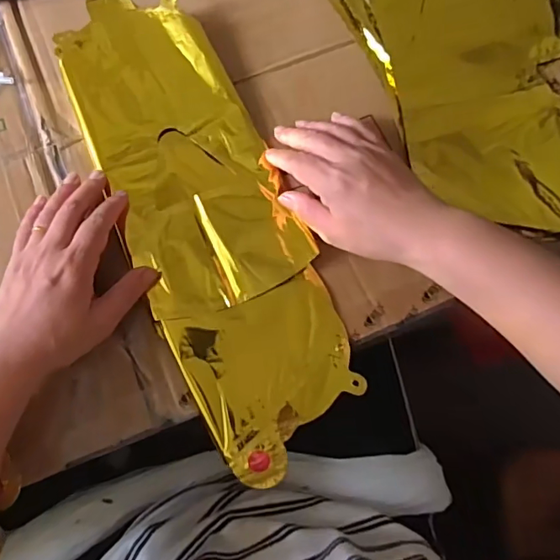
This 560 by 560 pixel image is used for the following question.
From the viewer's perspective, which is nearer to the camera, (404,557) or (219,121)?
(404,557)

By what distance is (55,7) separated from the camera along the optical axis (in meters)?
0.43

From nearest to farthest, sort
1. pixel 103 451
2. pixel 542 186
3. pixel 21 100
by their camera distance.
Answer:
pixel 103 451 → pixel 21 100 → pixel 542 186

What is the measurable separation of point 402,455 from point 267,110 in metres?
0.34

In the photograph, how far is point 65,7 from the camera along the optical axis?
435 mm

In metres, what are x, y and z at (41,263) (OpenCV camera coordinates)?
(-0.165, -0.012, 0.328)

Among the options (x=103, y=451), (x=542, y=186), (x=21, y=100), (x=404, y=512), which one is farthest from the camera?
(x=404, y=512)

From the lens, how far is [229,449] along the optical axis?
1.233 ft

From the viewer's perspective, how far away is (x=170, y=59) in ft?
1.38

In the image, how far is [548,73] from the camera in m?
0.49

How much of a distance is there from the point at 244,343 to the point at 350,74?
0.862ft

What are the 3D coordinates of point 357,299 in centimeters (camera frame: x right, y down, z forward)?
(5.8, 1.3, 41.7)

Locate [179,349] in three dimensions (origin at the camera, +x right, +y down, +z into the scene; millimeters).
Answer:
(-78, 51, 379)

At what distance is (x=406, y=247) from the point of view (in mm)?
361

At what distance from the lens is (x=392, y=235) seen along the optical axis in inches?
14.20

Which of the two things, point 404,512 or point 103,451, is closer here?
point 103,451

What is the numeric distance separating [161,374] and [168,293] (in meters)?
0.06

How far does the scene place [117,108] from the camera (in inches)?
16.03

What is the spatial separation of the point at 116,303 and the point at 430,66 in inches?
14.11

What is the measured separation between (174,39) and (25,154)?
166 mm

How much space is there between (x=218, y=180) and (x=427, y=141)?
188 mm

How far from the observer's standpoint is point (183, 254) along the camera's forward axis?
39.2cm

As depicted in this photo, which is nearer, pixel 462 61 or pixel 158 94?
pixel 158 94
